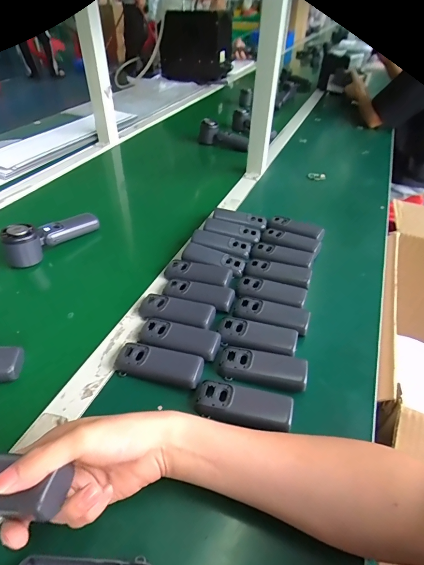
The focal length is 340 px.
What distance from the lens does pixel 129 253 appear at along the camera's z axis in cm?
114.7

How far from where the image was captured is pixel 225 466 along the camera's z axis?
290 mm

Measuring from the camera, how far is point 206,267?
534 millimetres

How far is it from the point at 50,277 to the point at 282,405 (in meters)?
0.46

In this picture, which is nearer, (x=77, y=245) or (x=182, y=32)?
(x=77, y=245)

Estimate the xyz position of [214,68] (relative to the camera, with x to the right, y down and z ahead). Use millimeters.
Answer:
(10, -902, 1427)

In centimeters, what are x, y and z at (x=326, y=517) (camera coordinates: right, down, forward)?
(9.2, 18.9, 26.9)

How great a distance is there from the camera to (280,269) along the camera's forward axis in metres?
0.54

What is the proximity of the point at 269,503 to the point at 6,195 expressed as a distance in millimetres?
752

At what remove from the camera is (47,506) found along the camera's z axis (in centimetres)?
24.2

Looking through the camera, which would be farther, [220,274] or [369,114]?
[369,114]

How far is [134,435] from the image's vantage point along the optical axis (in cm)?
28.0

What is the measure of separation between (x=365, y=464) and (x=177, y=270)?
356 mm

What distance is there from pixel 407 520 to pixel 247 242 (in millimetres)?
433

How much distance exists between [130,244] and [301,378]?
87.5 centimetres

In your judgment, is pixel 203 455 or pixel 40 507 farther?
pixel 203 455

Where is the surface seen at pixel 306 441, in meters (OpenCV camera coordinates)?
(0.083, 0.140, 0.297)

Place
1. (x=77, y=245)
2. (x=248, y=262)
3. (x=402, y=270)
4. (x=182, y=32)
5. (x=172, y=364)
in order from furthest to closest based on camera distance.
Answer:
(x=182, y=32), (x=402, y=270), (x=77, y=245), (x=248, y=262), (x=172, y=364)

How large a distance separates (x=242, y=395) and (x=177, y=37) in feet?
4.97

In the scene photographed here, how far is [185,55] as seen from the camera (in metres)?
1.42

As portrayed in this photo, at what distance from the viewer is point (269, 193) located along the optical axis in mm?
1214

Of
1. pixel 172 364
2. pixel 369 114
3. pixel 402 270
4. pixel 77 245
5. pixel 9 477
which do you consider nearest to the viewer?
pixel 9 477

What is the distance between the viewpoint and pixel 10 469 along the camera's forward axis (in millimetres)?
241
